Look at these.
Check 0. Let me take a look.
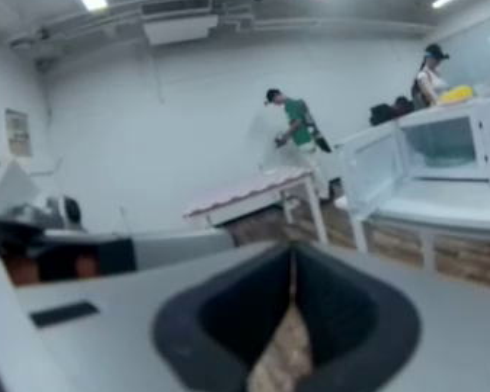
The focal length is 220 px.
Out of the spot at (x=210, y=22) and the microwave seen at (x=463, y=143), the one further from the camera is the spot at (x=210, y=22).
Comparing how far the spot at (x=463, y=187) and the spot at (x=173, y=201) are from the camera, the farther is the spot at (x=173, y=201).
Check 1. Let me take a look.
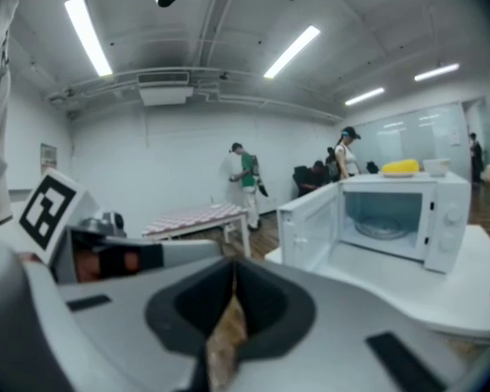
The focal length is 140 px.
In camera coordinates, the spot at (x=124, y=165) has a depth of 2.2 m.
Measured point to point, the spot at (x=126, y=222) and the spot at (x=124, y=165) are 1.2 m apart.
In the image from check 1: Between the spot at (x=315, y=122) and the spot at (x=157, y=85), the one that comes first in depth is the spot at (x=157, y=85).
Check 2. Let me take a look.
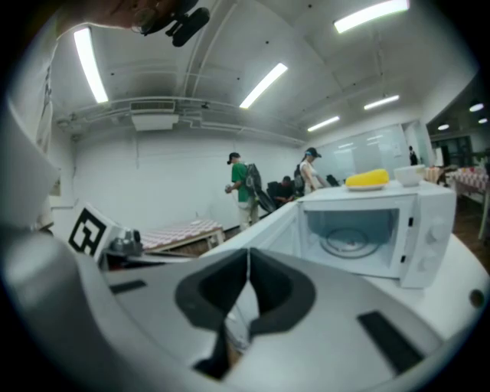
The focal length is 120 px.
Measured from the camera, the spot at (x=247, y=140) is 3.8 m away.
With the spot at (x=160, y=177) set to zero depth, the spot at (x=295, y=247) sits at -1.9 m.
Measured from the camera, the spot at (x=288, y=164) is 4.8 m away.
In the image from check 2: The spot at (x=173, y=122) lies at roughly 2.1 m from the camera.
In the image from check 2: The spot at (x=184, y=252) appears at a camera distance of 2.0 m.
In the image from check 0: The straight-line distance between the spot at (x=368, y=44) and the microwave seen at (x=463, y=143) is 4.4 m.
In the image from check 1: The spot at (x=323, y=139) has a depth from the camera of 4.6 m.
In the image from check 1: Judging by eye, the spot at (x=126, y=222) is 2.2 m from the camera.
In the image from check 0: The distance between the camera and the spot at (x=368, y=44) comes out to 3.4 m.
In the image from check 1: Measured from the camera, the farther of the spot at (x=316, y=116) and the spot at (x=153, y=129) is the spot at (x=316, y=116).
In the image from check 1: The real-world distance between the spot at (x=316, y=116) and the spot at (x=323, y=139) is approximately 0.9 m.
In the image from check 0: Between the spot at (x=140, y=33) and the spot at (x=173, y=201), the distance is 2.6 m.
